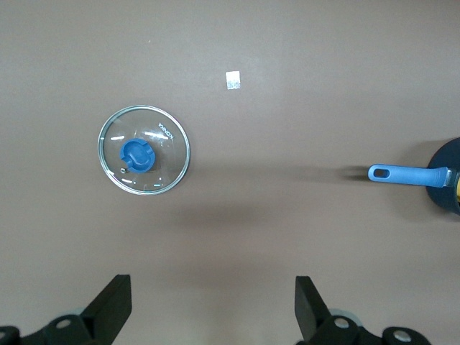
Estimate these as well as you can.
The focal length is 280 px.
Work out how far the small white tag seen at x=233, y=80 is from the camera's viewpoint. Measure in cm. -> 51.8 cm
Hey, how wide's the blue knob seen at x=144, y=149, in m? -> 0.054 m
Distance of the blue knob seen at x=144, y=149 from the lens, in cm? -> 50.6 cm
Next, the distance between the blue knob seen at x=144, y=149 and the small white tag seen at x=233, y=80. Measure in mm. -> 208 mm
